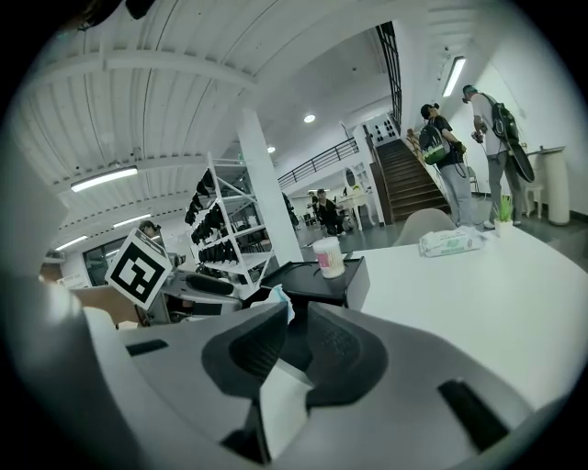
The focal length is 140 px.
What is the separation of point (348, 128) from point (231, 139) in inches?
286.28

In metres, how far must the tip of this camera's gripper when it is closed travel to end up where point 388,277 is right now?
0.32

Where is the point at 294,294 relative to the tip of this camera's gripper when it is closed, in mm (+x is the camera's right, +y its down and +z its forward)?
(2, 70, 168)

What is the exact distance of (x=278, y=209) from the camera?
169.5 cm

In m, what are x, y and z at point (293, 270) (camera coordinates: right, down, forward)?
(-0.009, 0.104, 0.399)

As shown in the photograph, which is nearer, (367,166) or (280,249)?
(280,249)

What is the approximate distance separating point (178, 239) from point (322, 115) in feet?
27.75

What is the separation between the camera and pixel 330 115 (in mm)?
5577

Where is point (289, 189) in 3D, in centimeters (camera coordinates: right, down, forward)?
(-40.5, -268.1, 798.1)

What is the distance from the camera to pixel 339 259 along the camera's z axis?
0.28m

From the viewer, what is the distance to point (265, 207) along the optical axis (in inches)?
65.16

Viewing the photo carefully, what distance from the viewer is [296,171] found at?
797.9 centimetres

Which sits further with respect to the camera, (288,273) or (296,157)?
(296,157)

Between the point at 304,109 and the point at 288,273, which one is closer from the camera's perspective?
the point at 288,273

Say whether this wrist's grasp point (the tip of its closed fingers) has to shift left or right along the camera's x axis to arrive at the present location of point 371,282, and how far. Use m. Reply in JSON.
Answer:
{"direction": "right", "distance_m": 0.200}

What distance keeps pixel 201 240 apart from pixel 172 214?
127.69 inches

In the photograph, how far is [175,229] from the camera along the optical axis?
14.093 feet

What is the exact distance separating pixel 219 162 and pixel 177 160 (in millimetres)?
1519

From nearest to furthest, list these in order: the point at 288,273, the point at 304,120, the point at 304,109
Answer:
1. the point at 288,273
2. the point at 304,109
3. the point at 304,120

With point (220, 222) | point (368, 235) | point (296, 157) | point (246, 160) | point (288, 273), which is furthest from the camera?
point (296, 157)

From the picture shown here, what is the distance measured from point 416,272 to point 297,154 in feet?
28.96

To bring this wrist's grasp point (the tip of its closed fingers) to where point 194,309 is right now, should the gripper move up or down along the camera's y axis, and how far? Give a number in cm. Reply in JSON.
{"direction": "down", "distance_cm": 5.1}

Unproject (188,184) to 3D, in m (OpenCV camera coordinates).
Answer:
(-3.123, -1.445, 3.304)

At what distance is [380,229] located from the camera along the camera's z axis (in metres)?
2.42

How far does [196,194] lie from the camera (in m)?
1.76

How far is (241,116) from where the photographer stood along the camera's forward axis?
1483 mm

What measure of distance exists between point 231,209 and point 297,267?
2022 millimetres
